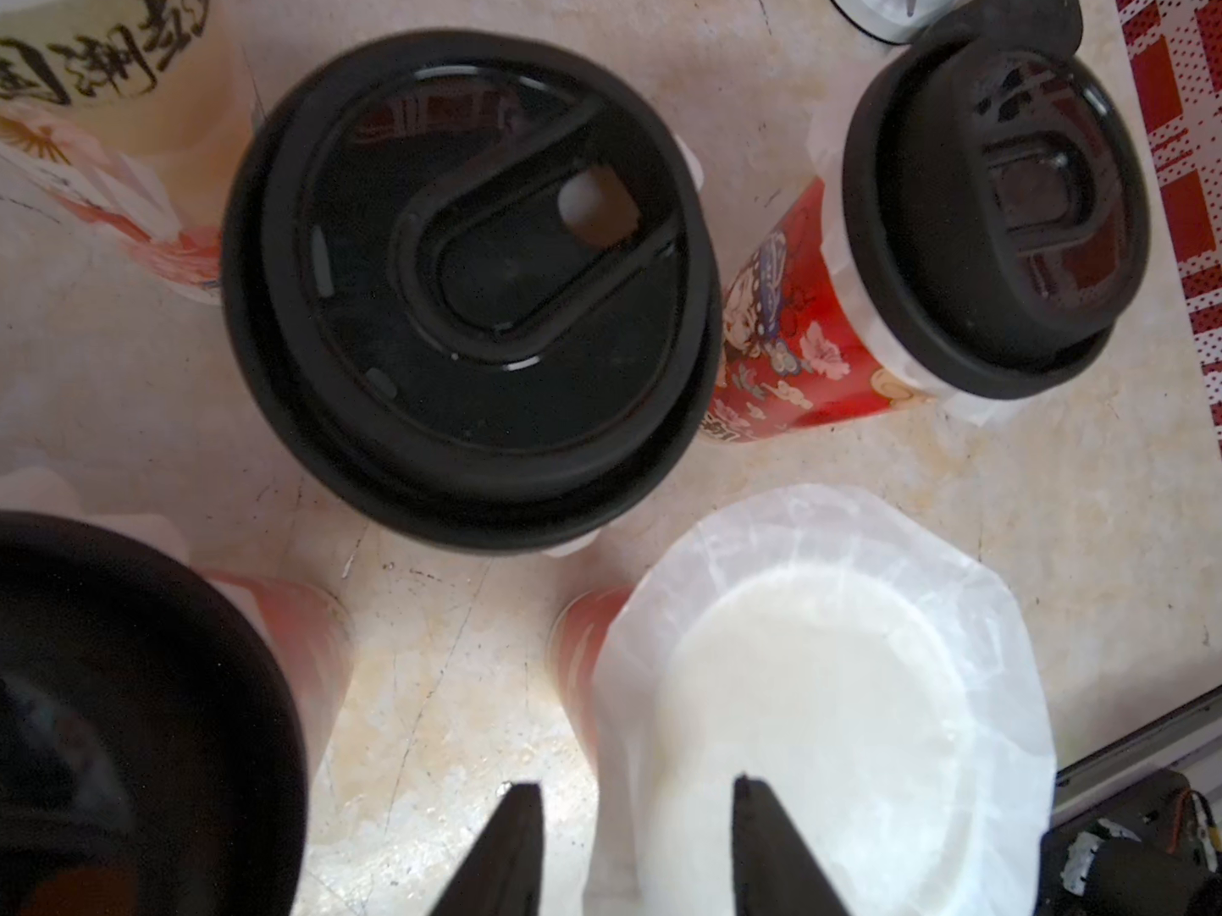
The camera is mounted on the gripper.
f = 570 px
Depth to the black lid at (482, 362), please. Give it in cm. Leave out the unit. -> 9.1
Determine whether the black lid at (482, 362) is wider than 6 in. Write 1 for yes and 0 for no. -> 0
